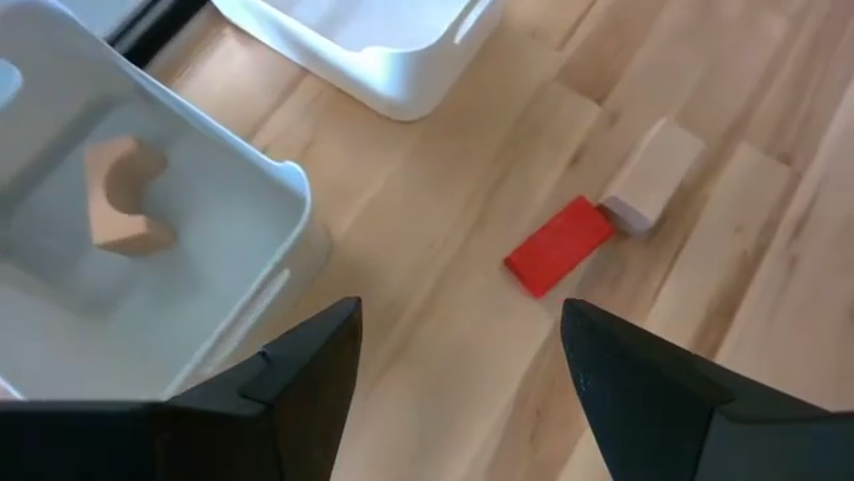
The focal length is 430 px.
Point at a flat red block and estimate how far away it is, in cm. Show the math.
Location: (559, 246)
Opposite edges: (519, 281), (602, 207)
Size in pixels = √((602 − 519)² + (281 − 207)²) = 111 px
True size ≈ 6.7 cm
Distance = focal length × true size ÷ size in pixels = 430 × 6.7 ÷ 111 = 26.0 cm
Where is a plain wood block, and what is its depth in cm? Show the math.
Location: (651, 174)
Opposite edges: (628, 160), (673, 193)
Size in pixels = √((673 − 628)² + (193 − 160)²) = 56 px
True size ≈ 3.1 cm
Distance = focal length × true size ÷ size in pixels = 430 × 3.1 ÷ 56 = 23.8 cm
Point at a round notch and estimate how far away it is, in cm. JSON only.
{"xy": [123, 201], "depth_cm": 25.4}
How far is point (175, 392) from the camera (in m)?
0.170
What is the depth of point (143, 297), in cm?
25.7
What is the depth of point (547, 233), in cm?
25.4
